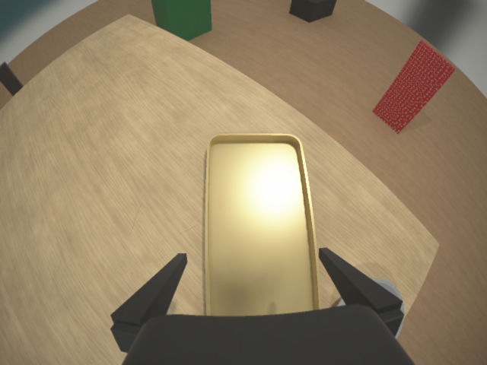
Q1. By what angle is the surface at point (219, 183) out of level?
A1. 0 degrees

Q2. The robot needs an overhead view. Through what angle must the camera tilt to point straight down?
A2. 23 degrees

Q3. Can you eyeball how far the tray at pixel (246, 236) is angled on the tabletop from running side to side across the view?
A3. 88 degrees

